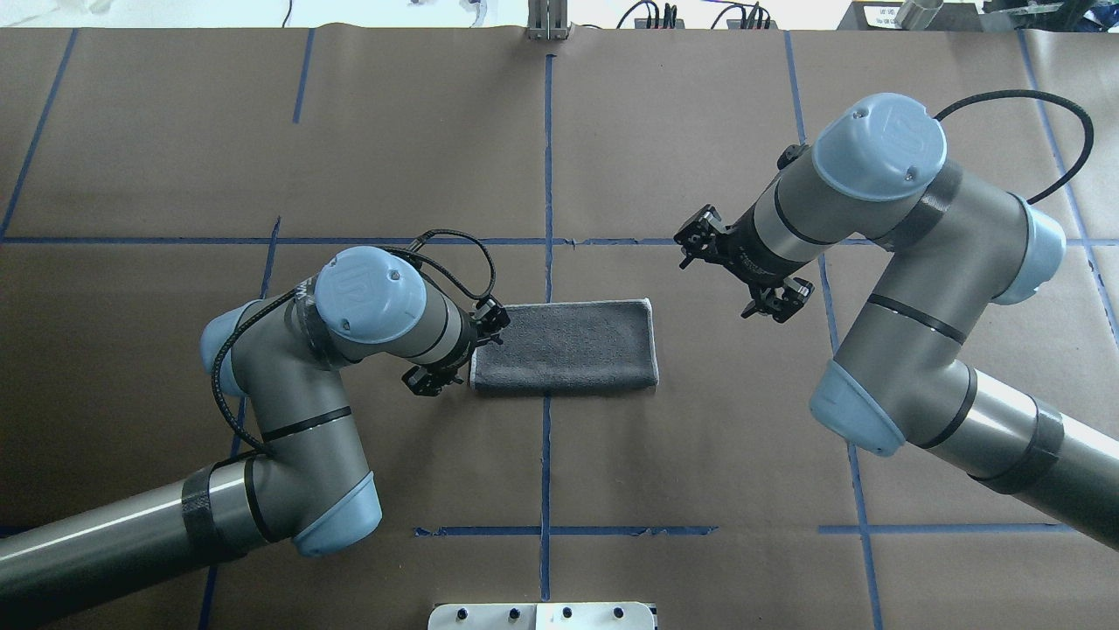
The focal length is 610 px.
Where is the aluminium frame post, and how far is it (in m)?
(547, 20), 0.992 m
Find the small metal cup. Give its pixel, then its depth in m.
(913, 15), 1.077 m
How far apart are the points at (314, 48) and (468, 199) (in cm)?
39.4
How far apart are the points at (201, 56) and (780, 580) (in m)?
1.177
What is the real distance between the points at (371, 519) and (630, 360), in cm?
41.0
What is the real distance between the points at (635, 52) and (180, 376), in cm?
84.7
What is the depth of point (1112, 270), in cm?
89.3
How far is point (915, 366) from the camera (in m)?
0.452
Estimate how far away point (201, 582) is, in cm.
73.1
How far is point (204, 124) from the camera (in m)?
0.969
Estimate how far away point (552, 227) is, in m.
0.905
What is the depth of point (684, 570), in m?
0.740
